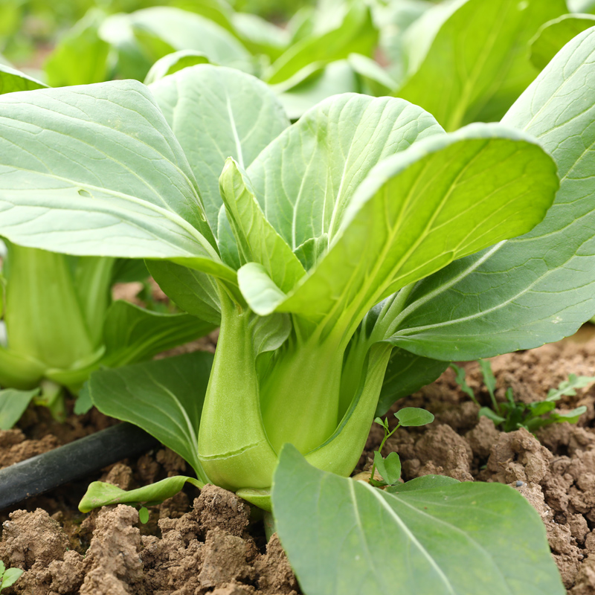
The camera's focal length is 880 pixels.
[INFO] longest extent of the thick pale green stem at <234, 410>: 8.8 cm
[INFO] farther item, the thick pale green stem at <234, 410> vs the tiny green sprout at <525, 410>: the tiny green sprout
